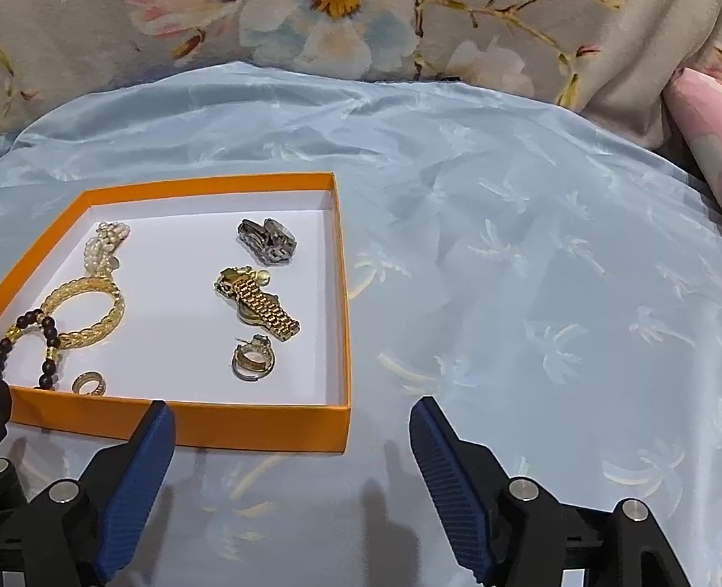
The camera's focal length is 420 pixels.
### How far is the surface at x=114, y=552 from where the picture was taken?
It's about 5.7 centimetres away.

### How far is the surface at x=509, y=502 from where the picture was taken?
It's about 7.5 centimetres away.

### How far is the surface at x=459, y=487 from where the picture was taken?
It's about 8.5 centimetres away.

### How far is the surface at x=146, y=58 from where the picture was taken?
It's about 43.1 centimetres away.

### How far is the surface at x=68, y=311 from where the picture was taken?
It's about 21.1 centimetres away.

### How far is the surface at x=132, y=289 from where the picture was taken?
It's about 23.2 centimetres away.

